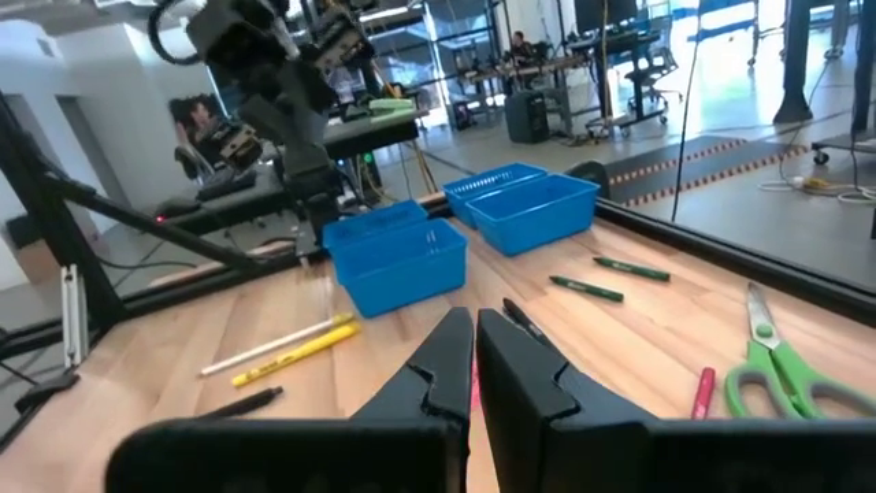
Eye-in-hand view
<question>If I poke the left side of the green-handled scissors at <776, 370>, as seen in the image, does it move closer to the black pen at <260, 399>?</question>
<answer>no</answer>
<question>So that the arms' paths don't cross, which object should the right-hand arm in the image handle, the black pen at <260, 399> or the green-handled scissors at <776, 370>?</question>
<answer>the green-handled scissors</answer>
